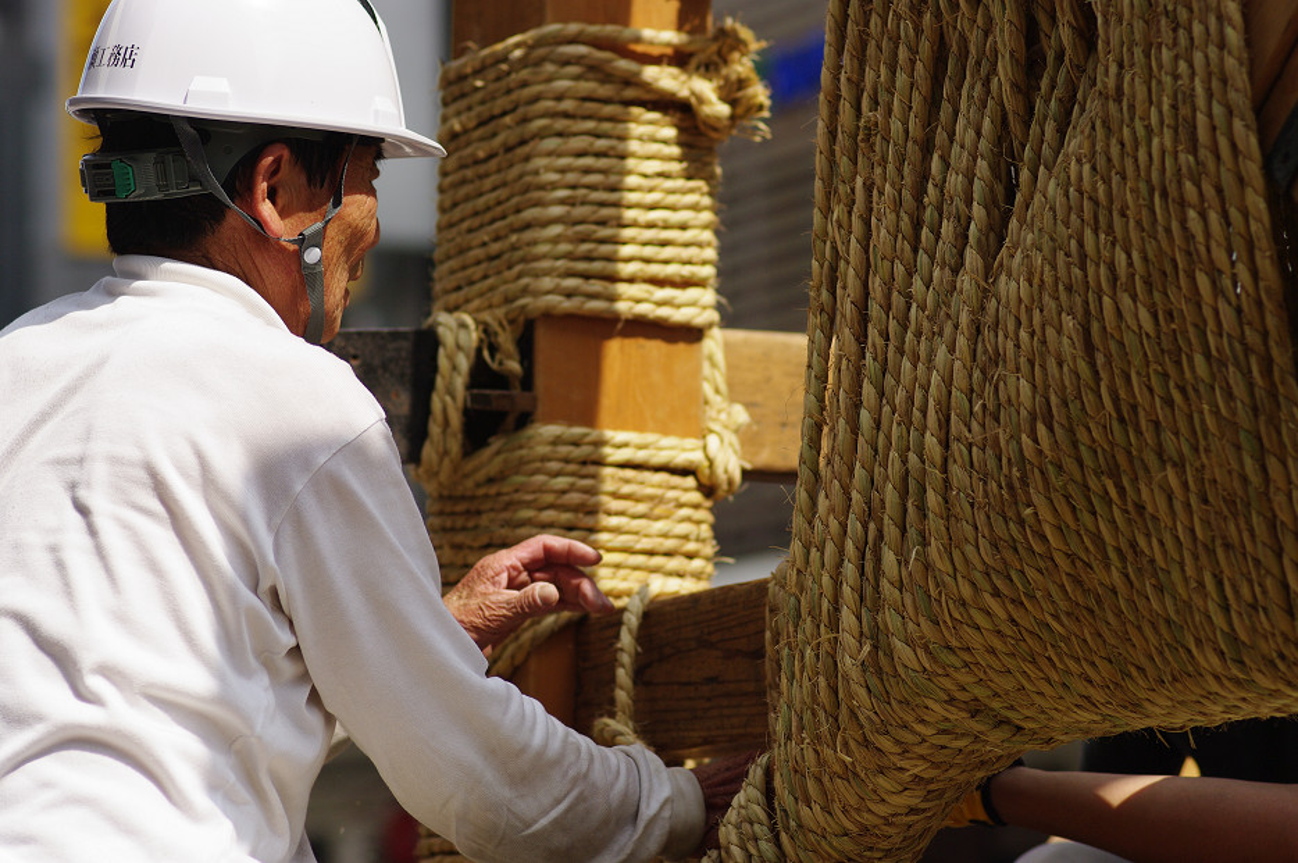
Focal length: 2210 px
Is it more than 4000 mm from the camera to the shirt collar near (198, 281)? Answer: no
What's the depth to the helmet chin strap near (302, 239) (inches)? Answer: 65.0
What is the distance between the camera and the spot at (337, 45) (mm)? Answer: 1676
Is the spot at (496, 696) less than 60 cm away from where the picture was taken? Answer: no
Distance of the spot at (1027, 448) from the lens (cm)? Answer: 128.5
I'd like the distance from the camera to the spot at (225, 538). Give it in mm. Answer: 1462
